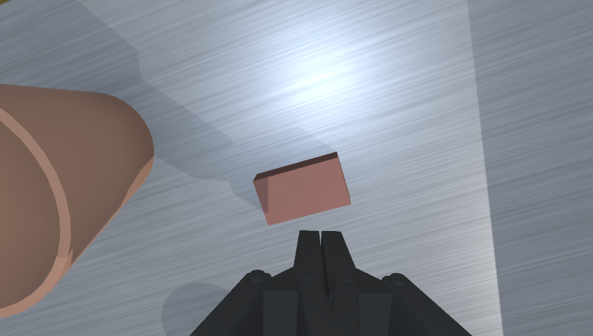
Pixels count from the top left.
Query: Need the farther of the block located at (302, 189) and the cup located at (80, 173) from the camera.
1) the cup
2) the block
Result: 2
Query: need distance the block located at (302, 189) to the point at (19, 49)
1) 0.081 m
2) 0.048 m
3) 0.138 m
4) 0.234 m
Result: 3
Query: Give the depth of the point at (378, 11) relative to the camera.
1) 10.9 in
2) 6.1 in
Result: 2
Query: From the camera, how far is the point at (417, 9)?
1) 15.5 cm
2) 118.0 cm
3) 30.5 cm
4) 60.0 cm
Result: 1
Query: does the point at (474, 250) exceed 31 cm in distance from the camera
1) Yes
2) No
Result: 2
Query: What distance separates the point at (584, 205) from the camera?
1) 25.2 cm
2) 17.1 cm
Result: 2
